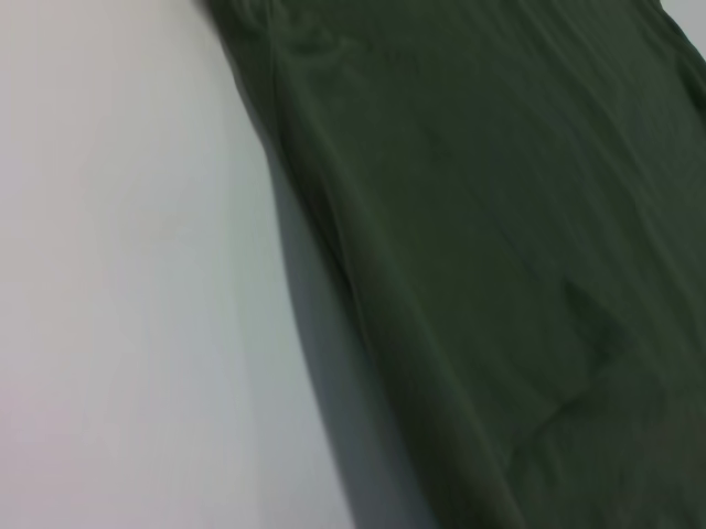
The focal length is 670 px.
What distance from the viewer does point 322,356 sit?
221mm

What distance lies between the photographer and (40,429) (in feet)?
0.54

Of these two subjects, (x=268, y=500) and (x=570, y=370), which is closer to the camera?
(x=268, y=500)

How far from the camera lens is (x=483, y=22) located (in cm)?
39.9

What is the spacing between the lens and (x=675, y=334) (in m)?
0.35

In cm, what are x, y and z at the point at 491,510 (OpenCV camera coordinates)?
(4.8, 7.9, 22.1)

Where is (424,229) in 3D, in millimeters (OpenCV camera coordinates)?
(32, -16, 276)

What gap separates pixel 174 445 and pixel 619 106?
0.39m

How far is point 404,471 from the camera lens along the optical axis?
220mm

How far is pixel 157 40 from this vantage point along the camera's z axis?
246mm

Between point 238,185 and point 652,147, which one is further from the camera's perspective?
point 652,147

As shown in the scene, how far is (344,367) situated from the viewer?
0.23 m

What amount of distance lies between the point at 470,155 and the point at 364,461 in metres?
0.17

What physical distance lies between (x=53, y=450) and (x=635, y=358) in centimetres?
25.9

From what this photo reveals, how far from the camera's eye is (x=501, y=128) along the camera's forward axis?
1.158ft

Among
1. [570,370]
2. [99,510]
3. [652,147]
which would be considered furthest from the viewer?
[652,147]

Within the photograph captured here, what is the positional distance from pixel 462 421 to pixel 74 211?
0.14 m

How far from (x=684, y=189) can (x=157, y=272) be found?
1.247 feet

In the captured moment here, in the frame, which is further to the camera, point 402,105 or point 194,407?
point 402,105

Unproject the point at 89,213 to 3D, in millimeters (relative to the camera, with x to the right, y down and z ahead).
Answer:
(-75, -16, 199)

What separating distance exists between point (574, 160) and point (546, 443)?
18.5cm

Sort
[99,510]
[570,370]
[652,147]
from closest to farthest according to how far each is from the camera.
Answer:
[99,510], [570,370], [652,147]

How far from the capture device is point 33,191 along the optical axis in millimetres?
192
